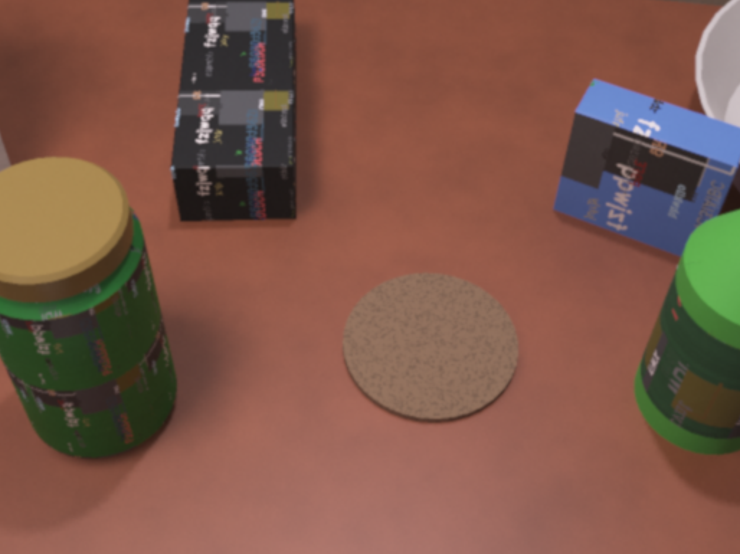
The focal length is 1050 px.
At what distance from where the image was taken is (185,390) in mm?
497

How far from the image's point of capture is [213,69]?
574 mm

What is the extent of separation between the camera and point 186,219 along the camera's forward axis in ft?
1.834

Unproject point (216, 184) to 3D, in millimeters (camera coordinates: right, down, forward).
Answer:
(-79, -48, 539)

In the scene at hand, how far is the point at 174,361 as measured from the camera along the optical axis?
1.661ft

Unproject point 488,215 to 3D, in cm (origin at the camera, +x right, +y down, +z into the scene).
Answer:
(6.5, -3.4, 56.8)

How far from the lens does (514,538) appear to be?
0.454 m

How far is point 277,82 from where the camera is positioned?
568 millimetres

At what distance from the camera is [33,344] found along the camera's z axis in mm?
397

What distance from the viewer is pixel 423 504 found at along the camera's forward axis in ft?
1.519

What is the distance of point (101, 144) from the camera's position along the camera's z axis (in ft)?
1.955

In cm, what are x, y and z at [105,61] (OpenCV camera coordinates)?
(-16.2, -13.3, 64.0)
